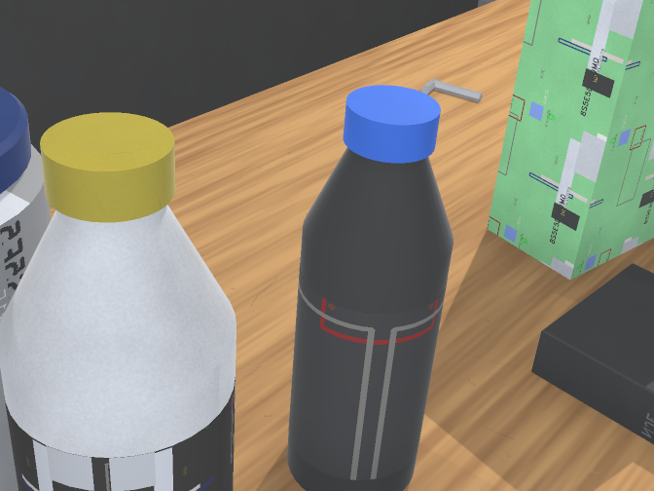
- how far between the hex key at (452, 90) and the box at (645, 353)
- roughly 333 mm
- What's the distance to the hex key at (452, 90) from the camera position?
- roughly 694 mm
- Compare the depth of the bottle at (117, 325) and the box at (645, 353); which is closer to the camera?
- the bottle
